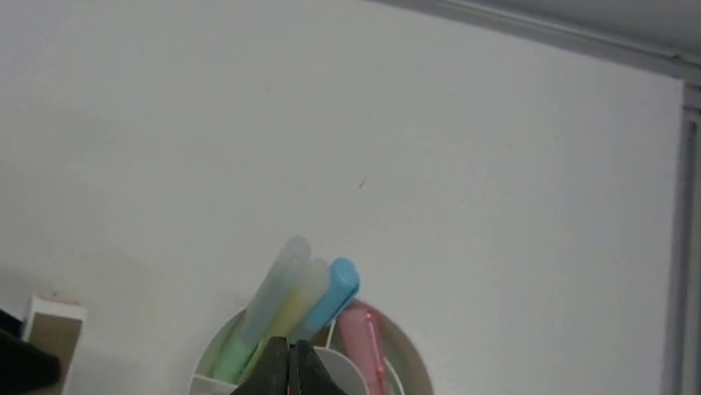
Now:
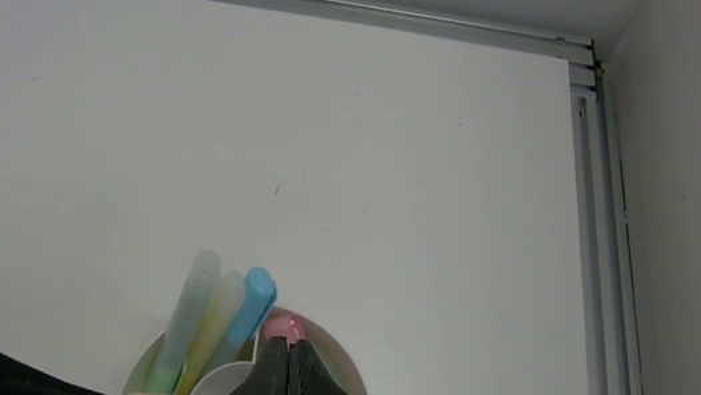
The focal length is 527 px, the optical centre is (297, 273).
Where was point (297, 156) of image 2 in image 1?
[386, 152]
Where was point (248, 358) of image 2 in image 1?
[321, 343]
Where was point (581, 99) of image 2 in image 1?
[692, 124]
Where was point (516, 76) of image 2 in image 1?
[623, 93]
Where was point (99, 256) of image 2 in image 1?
[185, 227]
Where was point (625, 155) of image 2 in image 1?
out of view
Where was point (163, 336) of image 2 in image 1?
[243, 312]
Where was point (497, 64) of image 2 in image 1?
[604, 79]
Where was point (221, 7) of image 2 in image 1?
out of view
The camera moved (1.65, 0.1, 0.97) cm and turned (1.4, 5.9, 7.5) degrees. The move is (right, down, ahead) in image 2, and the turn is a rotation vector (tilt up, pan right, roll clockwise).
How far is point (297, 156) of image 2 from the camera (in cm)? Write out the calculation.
Match in image 1: (386, 152)
Lens distortion: small
Without the rotation = (386, 152) rotated by (-1.4, -5.9, -7.5) degrees = (315, 160)
Disparity in x = 315 − 297 = 18 px
Pixels from centre = 315 − 297 = 18 px
Depth = (focal length × move right − pixels from centre × move ahead) / disparity = (527 × 1.65 − 18 × 0.97) / 18 = (869.55 − 17.46) / 18 = 852.09 / 18 = 47.3 cm
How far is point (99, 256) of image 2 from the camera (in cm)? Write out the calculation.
Match in image 1: (185, 227)
Lens distortion: small
Without the rotation = (185, 227) rotated by (-1.4, -5.9, -7.5) degrees = (123, 258)
Disparity in x = 123 − 99 = 24 px
Pixels from centre = 123 − 297 = -174 px
Depth = (focal length × move right − pixels from centre × move ahead) / disparity = (527 × 1.65 − (-174) × 0.97) / 24 = (869.55 − (-168.78)) / 24 = 1038.33 / 24 = 43.3 cm
